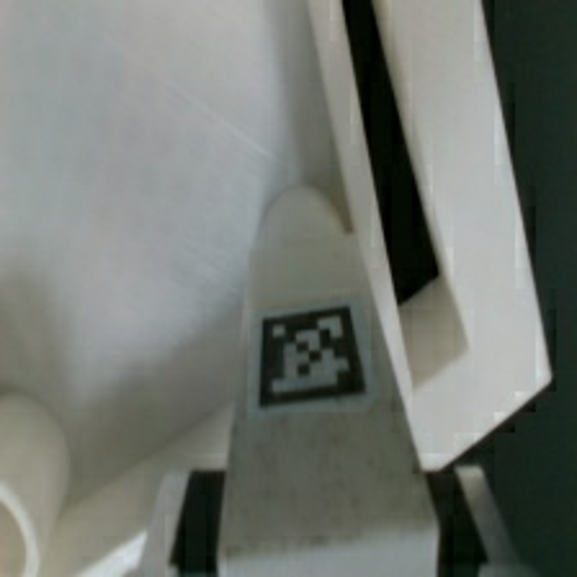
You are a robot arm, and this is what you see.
distance camera the point at [155, 78]
Roughly is fine. Answer in a sentence.
The point at [155, 78] lies at roughly 12 cm from the camera.
hey which is further back, the point at [112, 475] or the point at [441, 50]
Answer in a sentence.
As for the point at [112, 475] and the point at [441, 50], the farther away is the point at [112, 475].
Which sits in front relative to the camera, the point at [379, 86] or the point at [526, 480]? Answer in a sentence.
Of the point at [379, 86] and the point at [526, 480], the shallower in depth is the point at [379, 86].
